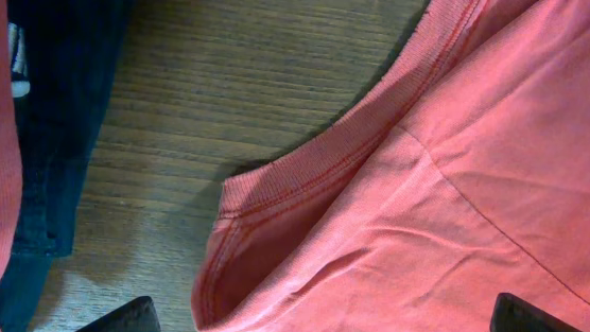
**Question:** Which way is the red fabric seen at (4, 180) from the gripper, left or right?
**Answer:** left

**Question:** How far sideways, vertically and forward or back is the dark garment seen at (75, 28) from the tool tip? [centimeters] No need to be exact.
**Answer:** left by 8, up by 7 and forward by 5

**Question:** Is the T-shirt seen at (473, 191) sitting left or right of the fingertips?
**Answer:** right

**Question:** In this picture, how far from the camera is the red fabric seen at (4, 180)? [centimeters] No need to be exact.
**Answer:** 10

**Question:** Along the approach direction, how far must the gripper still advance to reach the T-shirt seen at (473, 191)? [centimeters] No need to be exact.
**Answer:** 8

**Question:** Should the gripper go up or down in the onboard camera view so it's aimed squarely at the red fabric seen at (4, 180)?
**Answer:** up

